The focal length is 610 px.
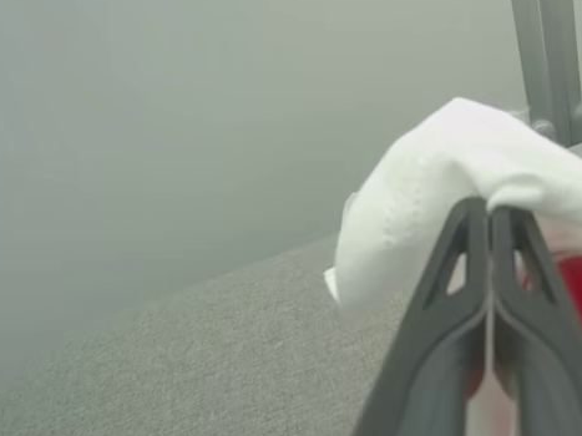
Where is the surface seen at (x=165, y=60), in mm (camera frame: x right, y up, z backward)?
(-112, 146, -606)

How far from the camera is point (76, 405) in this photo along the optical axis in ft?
1.167

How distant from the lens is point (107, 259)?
70.3 centimetres

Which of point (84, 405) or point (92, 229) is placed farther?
point (92, 229)

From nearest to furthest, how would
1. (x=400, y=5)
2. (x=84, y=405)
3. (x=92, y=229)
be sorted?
(x=84, y=405) < (x=400, y=5) < (x=92, y=229)

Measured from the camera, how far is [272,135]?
2.140 ft

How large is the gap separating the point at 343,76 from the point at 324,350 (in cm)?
38.1

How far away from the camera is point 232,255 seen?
0.715 metres

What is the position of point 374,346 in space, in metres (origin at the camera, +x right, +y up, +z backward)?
(0.041, -0.063, -0.302)

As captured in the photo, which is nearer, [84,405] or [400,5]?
[84,405]

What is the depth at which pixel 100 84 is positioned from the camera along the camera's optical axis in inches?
24.09

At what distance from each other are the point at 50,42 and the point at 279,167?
0.232 metres

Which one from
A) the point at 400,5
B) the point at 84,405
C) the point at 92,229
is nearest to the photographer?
the point at 84,405

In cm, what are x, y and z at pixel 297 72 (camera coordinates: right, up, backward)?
(0.7, 14.5, -62.2)

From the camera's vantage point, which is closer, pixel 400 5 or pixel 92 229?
pixel 400 5

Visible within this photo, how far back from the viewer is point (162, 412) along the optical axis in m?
0.321

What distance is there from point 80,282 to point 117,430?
1.349 feet

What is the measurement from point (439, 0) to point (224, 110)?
242 millimetres

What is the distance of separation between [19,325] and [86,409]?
418 millimetres

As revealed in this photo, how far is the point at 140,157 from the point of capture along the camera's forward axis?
2.135 ft

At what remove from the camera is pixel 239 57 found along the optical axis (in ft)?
2.002

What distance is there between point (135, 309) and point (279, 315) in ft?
0.363

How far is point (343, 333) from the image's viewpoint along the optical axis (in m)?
0.319
